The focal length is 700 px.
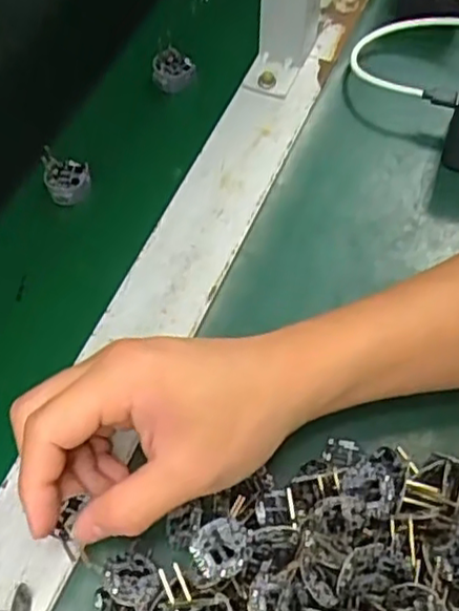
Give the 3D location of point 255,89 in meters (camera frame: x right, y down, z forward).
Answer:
(0.017, -0.139, 0.460)

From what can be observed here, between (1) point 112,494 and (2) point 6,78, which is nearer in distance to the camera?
(1) point 112,494

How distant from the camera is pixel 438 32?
0.481 m

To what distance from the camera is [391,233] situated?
406 mm

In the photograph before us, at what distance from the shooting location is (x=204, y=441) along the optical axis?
0.916ft

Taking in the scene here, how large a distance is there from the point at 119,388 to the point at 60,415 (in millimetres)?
25

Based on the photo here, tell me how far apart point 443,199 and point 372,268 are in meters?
0.065

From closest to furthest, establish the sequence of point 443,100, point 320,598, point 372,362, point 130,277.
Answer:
point 320,598
point 372,362
point 130,277
point 443,100

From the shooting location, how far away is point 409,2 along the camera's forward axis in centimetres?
47.3

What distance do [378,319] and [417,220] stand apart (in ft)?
0.388

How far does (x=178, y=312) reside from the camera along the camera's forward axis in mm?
378

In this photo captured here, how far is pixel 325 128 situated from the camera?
454 millimetres

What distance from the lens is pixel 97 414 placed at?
27.4 centimetres

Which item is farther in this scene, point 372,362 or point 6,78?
point 6,78

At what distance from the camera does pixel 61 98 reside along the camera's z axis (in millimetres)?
1247

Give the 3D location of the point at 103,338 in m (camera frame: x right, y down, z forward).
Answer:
(-0.066, 0.017, 0.369)

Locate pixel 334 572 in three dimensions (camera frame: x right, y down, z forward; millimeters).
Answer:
(41, 105, 272)

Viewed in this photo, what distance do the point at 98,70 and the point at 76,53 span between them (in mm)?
42

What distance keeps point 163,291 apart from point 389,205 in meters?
0.146

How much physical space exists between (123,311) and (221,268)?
0.059 metres

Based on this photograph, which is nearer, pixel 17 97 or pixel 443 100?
pixel 443 100

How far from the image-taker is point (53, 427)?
27.4 cm

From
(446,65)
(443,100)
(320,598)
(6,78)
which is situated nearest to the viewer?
(320,598)
